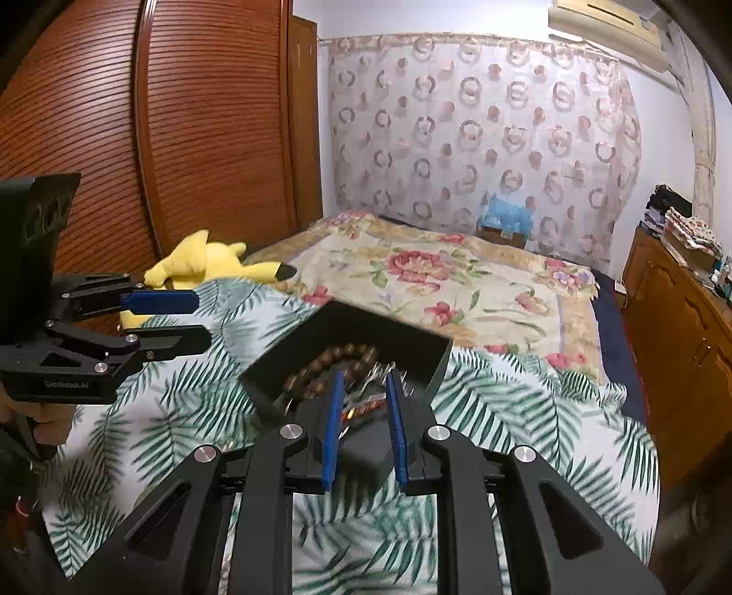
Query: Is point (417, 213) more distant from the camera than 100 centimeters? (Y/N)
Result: Y.
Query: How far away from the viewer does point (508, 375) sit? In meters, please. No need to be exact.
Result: About 0.26 meters.
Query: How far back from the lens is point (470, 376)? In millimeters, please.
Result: About 262 millimeters.
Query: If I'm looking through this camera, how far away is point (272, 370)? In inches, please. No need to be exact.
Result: About 9 inches.
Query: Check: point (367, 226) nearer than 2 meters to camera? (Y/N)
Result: Y.
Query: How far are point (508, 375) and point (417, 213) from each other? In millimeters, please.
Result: About 1948 millimeters.
